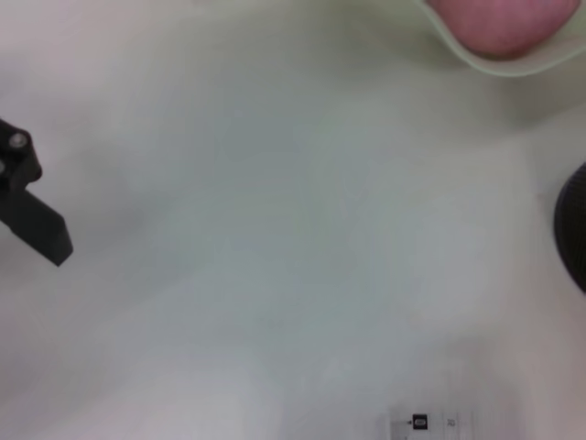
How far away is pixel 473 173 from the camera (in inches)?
9.48

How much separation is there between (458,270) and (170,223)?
12.1 cm

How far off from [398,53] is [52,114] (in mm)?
162

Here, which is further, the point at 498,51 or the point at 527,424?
the point at 498,51

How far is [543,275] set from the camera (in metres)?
0.23

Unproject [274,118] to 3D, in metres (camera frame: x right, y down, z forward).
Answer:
(-0.011, -0.047, 0.252)

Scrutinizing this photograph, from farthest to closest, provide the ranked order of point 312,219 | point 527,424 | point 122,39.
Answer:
1. point 122,39
2. point 312,219
3. point 527,424

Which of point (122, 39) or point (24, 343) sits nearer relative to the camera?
point (24, 343)

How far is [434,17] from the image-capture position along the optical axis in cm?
20.8

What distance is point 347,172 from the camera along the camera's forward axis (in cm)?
24.2

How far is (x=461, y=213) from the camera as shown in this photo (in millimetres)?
234

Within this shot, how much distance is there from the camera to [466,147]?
24.5 cm

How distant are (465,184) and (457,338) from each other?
66 mm

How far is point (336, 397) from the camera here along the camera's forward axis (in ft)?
0.69

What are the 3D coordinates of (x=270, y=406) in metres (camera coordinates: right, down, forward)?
(-0.011, 0.069, 0.209)

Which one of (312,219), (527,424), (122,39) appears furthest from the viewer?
(122,39)

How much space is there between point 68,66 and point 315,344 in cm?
17.4

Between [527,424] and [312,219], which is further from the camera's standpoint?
[312,219]

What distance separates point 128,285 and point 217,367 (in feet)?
0.16

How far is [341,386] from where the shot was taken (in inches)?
8.32

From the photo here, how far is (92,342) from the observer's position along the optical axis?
0.719 feet

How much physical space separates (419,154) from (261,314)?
98 mm

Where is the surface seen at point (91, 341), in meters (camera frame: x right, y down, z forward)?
(-0.082, 0.047, 0.219)
